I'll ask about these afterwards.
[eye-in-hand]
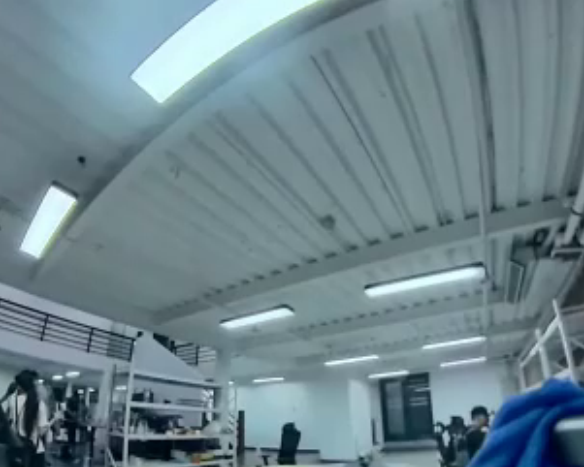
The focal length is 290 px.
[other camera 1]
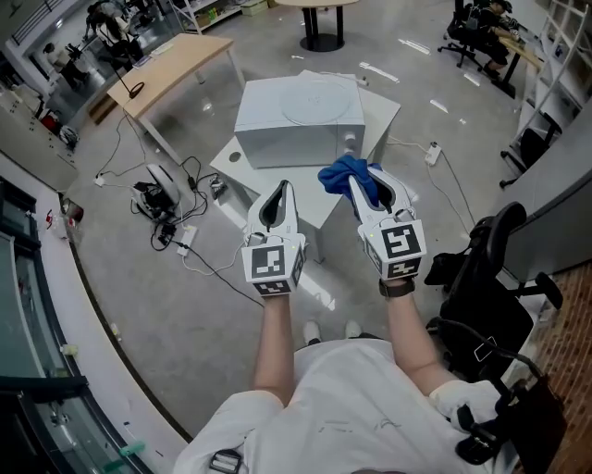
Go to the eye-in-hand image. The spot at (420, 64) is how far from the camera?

Roughly 1.39 m.

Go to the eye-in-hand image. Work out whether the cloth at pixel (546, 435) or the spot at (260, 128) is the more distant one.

The spot at (260, 128).

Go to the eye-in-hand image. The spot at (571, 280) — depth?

Roughly 2.20 m.

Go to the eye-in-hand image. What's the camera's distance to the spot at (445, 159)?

Roughly 1.86 m.

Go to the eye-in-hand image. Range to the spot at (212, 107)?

Roughly 1.50 m.

